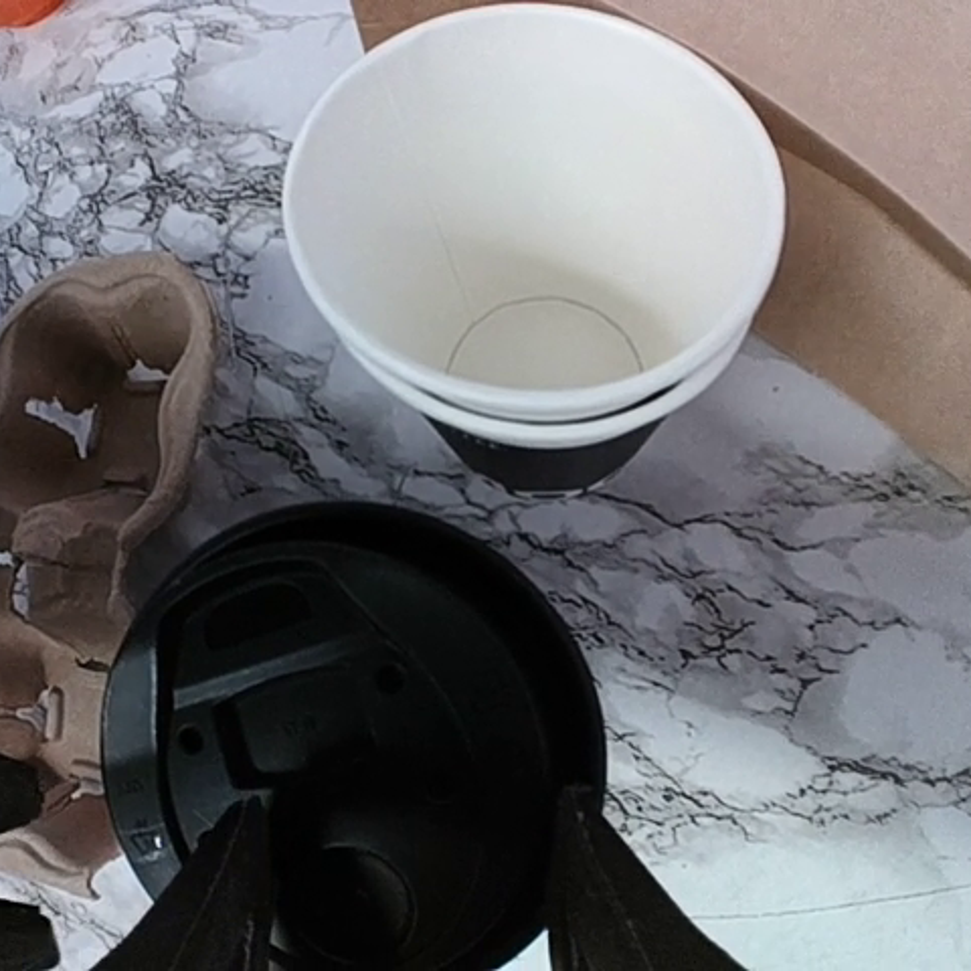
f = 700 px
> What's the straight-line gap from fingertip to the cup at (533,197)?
The cup at (533,197) is 145 mm away.
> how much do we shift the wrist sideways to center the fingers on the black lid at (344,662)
10 mm to the left to line up with the black lid.
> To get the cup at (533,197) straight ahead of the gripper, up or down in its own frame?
In the gripper's own frame, pointing straight at the cup at (533,197) requires the gripper to move up.
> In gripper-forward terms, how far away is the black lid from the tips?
About 18 mm along the axis.
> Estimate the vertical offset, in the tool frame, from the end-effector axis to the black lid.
Move 18 mm up.
